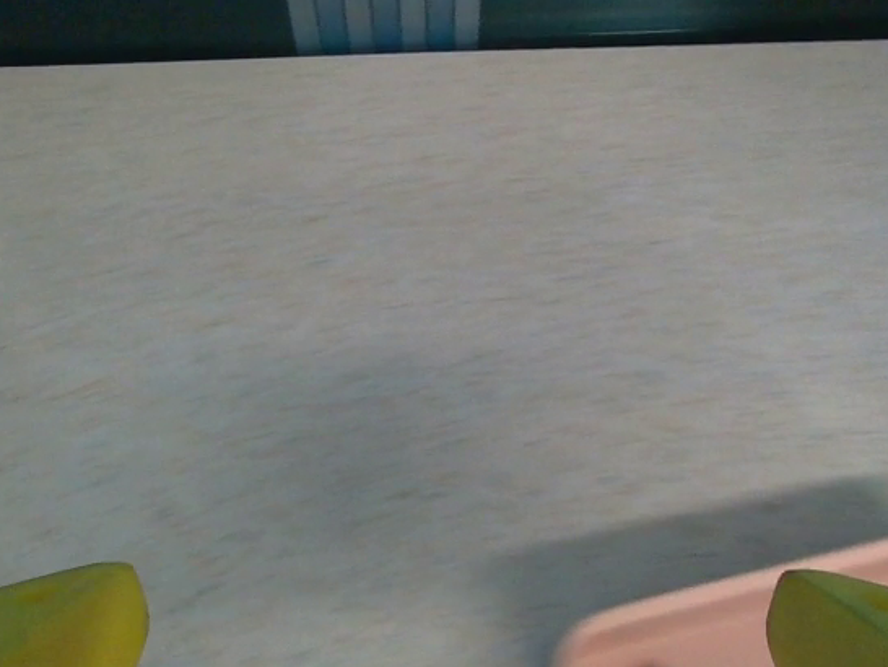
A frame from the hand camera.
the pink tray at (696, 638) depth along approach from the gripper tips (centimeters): 9.8
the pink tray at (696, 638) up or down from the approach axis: down
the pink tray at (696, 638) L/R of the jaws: right
